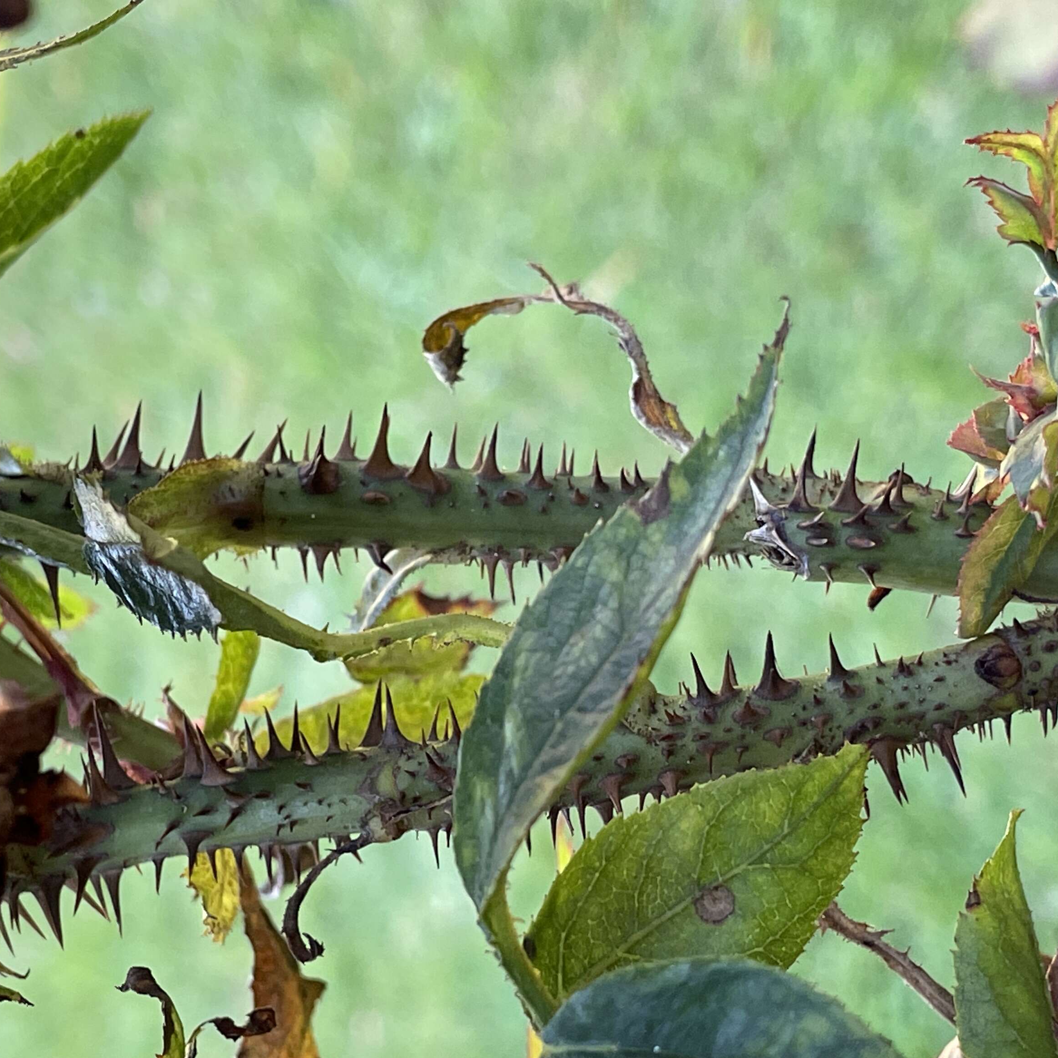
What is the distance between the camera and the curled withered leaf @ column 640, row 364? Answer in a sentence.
In camera coordinates, the curled withered leaf @ column 640, row 364 has a depth of 0.186 metres.
